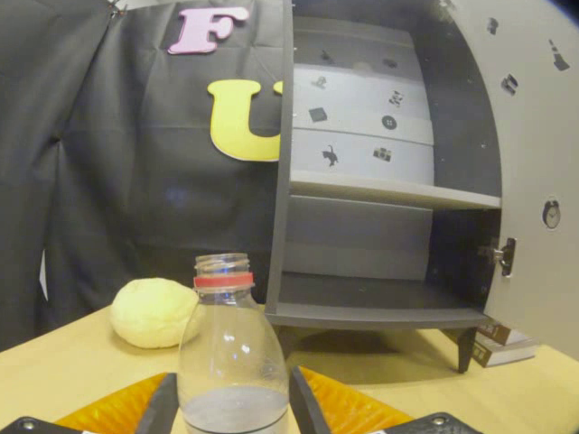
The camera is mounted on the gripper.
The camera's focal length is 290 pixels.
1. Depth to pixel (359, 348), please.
51.7 centimeters
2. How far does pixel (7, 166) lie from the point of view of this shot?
53.0 centimeters
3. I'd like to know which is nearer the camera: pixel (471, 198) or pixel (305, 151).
Pixel (471, 198)
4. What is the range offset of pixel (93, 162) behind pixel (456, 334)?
36.9 centimeters
